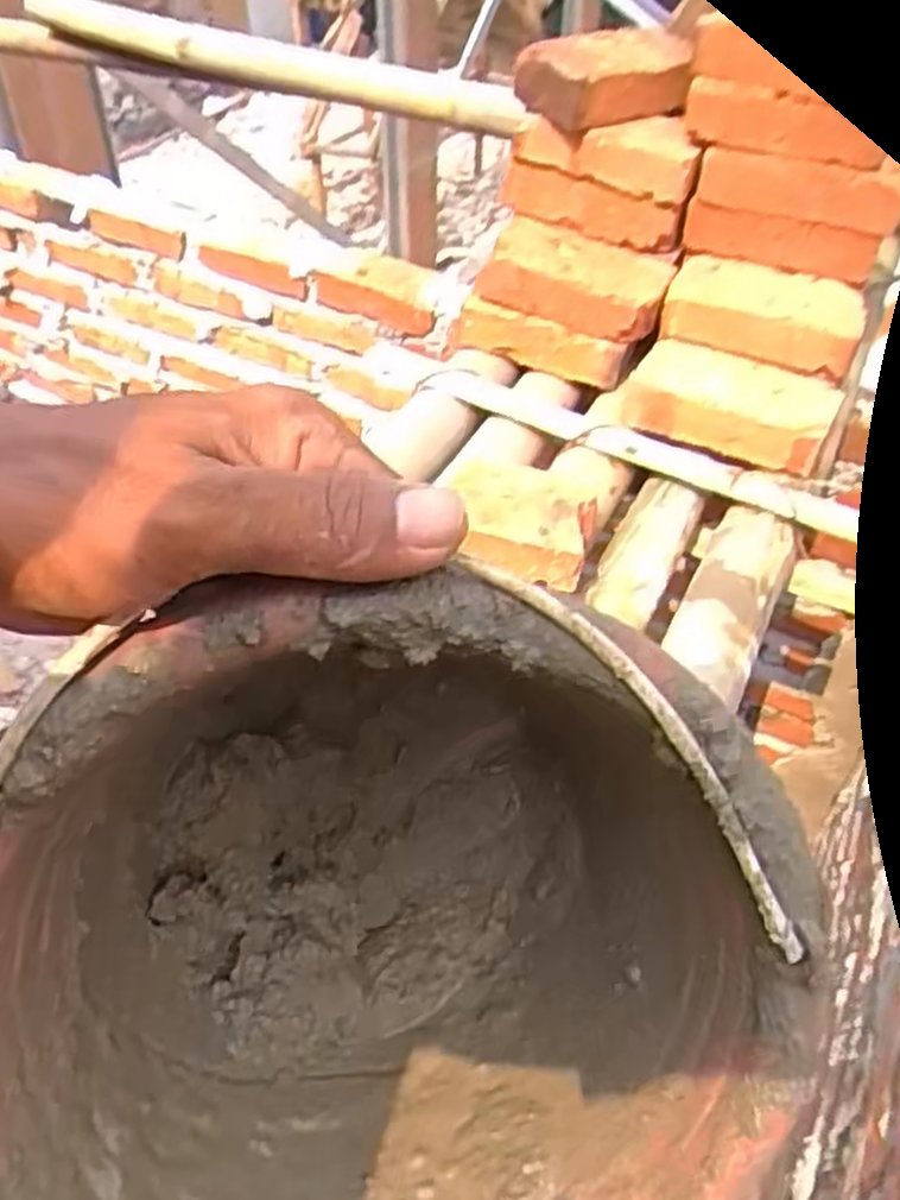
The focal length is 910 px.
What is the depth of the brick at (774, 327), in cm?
78.4
